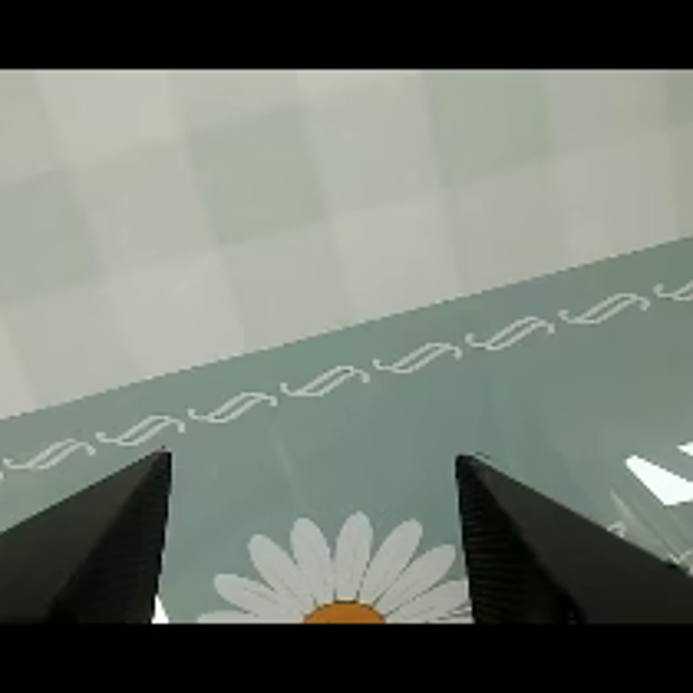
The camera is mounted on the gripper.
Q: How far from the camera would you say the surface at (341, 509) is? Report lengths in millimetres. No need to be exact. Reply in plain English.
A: About 309 mm.
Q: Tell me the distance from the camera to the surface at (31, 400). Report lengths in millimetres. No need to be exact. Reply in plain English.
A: Its depth is about 285 mm.
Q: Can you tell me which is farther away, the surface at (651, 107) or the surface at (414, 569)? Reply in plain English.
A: It's the surface at (414, 569).
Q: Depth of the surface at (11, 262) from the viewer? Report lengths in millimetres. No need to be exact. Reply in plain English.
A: Looks like 268 mm.
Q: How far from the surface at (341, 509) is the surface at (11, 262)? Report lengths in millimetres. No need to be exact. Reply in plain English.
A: Straight line: 152 mm.
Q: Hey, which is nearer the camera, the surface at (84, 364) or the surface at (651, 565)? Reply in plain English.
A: It's the surface at (651, 565).
